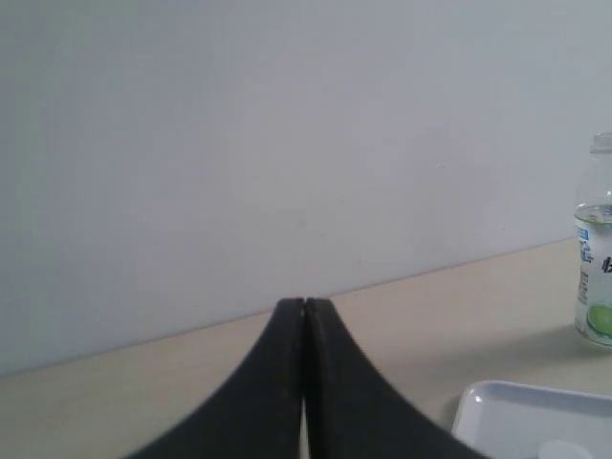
Length of the straight line joining the surface at (x=235, y=322) and the bottle seen at (x=595, y=259) (cm)? A rough figure will do. Answer in JSON. Answer: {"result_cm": 46}
Length of the straight line joining the tray seen at (x=497, y=412) and the surface at (x=466, y=181) (cm)? A rough figure will do. Answer in JSON. Answer: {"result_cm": 37}
Length of the straight line joining the surface at (x=408, y=50) and the surface at (x=522, y=69) (cm)? A rough figure will do. Answer in JSON. Answer: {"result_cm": 18}
Length of the straight line joining the surface at (x=581, y=386) and the surface at (x=478, y=364) (cm)? A rough figure will do. Answer in JSON. Answer: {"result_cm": 10}
Estimate the camera's range to the bottle seen at (x=595, y=259). Give it in cm. A rough figure will do. Answer in JSON. Answer: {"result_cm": 48}
camera-to-surface at (x=522, y=69) minus camera-to-tray seen at (x=497, y=412) (cm)? A rough figure will do. Answer in JSON. Answer: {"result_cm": 25}
